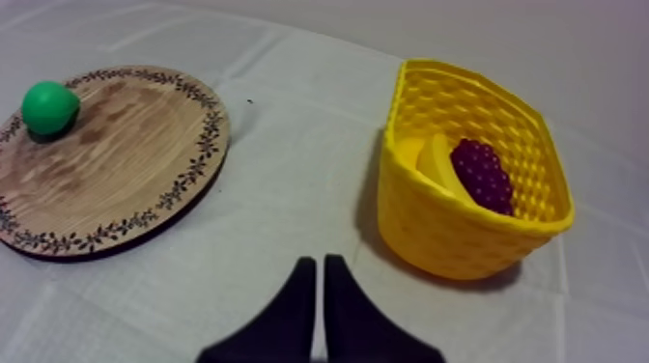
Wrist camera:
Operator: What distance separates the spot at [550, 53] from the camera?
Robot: 54.3 cm
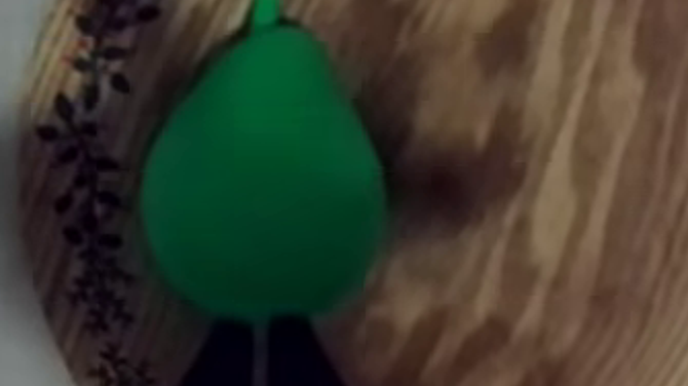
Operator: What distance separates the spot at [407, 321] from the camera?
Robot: 25.4 cm
